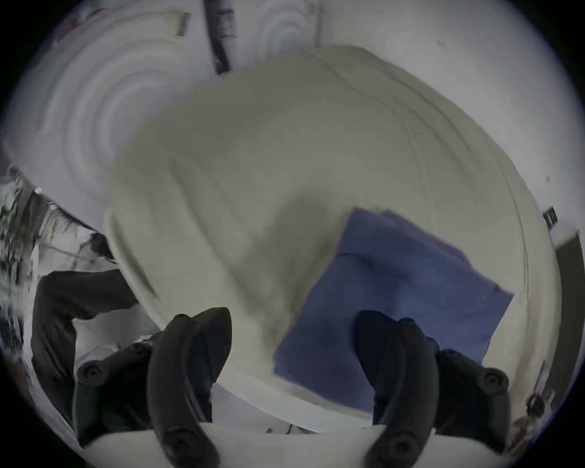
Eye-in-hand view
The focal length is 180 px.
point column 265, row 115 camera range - 23.7 cm
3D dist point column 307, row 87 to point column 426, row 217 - 31.3 cm
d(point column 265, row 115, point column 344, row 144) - 13.1 cm
